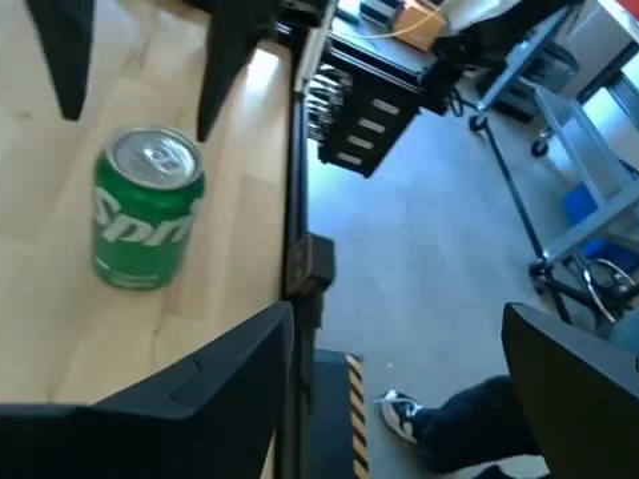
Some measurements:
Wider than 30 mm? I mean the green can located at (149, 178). Yes.
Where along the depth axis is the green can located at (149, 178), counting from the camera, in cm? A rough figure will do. 25 cm.
